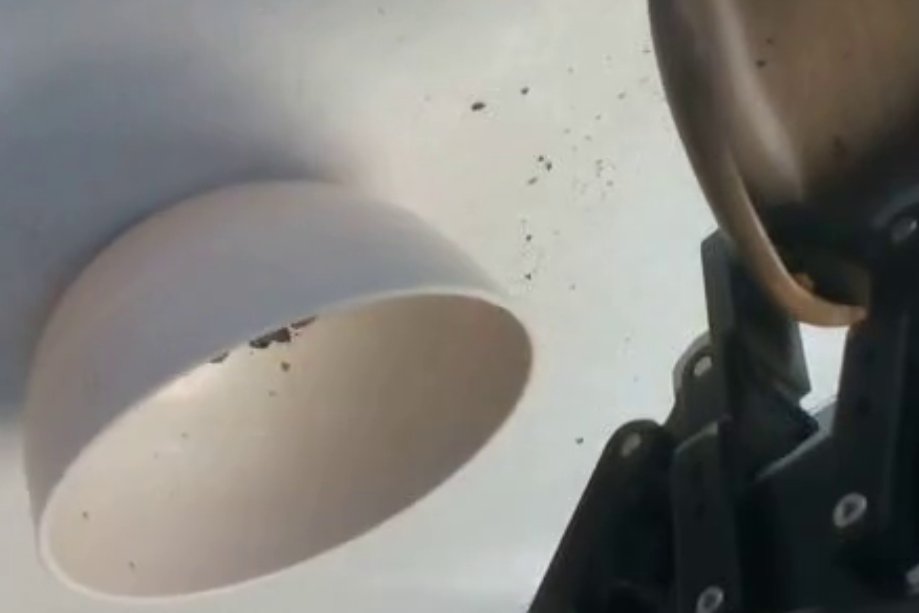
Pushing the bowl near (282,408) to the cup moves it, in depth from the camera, closer
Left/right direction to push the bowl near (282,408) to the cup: right.
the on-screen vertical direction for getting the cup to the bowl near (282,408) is down
